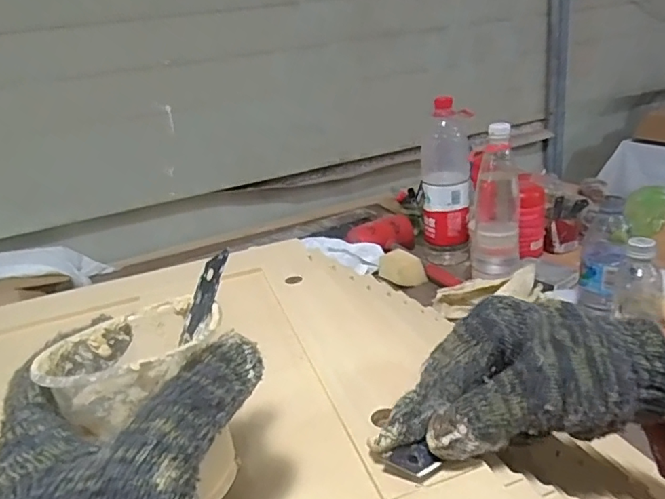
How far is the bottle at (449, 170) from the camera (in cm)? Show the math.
Endpoints: (447, 95), (445, 265)
Real span ≈ 32.5 cm
Span in the image = √((447 - 445)² + (265 - 95)²) = 170 px
Focal length ≈ 520 px
Distance from the camera = focal length × real span / span in the image = 520 × 32.5 / 170 = 99.4 cm
